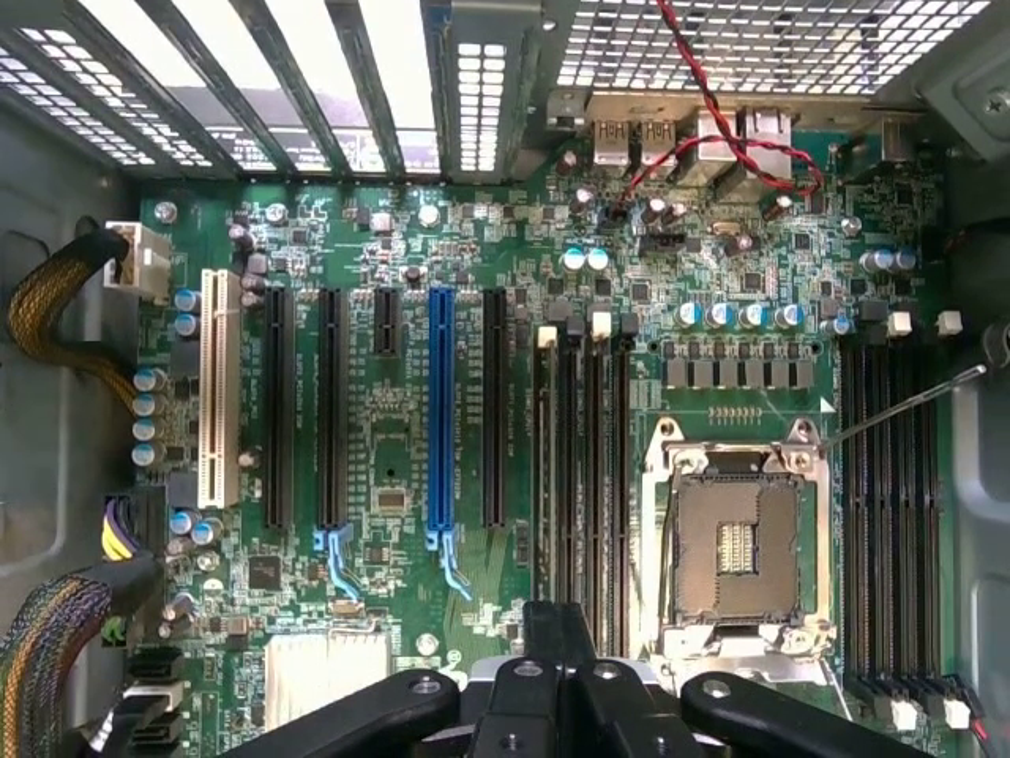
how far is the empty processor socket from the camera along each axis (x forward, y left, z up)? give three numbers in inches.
(9.6, -3.7, -2.5)

